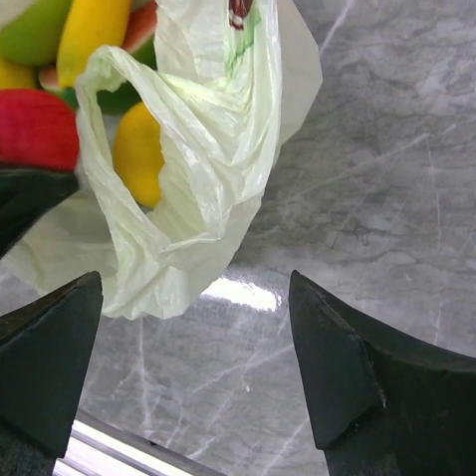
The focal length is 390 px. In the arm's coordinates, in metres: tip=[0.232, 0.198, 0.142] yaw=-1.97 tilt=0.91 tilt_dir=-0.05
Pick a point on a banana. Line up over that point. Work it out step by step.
Banana: at (98, 20)
Where the gripper would land: (229, 271)
Offset right in the picture ≈ -0.100 m
Offset up in the picture ≈ 0.150 m
Picture right, in the arm's axes = (cos(yaw), sin(yaw)) = (cos(-1.97), sin(-1.97)) = (-0.389, -0.921)
Picture up, in the arm's axes = (-sin(yaw), cos(yaw)) = (0.921, -0.389)
Move = offset right × picture right + offset up × picture up = -0.100 × (-0.389, -0.921) + 0.150 × (0.921, -0.389) = (0.177, 0.034) m
Target = tip + move = (0.232, 0.198) + (0.177, 0.034) = (0.409, 0.232) m
Length of the move = √(0.177² + 0.034²) = 0.180 m
Lined up before moving (within 0.02 m)? 0.180 ≥ 0.02, so no
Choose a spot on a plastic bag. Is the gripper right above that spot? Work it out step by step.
Plastic bag: at (233, 88)
Where the gripper would land: (229, 271)
Offset right in the picture ≈ 0.015 m
Offset up in the picture ≈ 0.073 m
Picture right, in the arm's axes = (cos(yaw), sin(yaw)) = (cos(-1.97), sin(-1.97)) = (-0.389, -0.921)
Picture up, in the arm's axes = (-sin(yaw), cos(yaw)) = (0.921, -0.389)
Move = offset right × picture right + offset up × picture up = 0.015 × (-0.389, -0.921) + 0.073 × (0.921, -0.389) = (0.061, -0.042) m
Target = tip + move = (0.232, 0.198) + (0.061, -0.042) = (0.293, 0.156) m
Length of the move = √(0.061² + (-0.042)²) = 0.074 m
Lined up (within 0.02 m)? 0.074 ≥ 0.02, so no
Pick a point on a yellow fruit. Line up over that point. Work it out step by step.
Yellow fruit: at (137, 157)
Where the gripper would land: (229, 271)
Offset right in the picture ≈ -0.076 m
Offset up in the picture ≈ 0.062 m
Picture right, in the arm's axes = (cos(yaw), sin(yaw)) = (cos(-1.97), sin(-1.97)) = (-0.389, -0.921)
Picture up, in the arm's axes = (-sin(yaw), cos(yaw)) = (0.921, -0.389)
Move = offset right × picture right + offset up × picture up = -0.076 × (-0.389, -0.921) + 0.062 × (0.921, -0.389) = (0.087, 0.046) m
Target = tip + move = (0.232, 0.198) + (0.087, 0.046) = (0.319, 0.244) m
Length of the move = √(0.087² + 0.046²) = 0.098 m
Lined up before moving (within 0.02 m)? 0.098 ≥ 0.02, so no
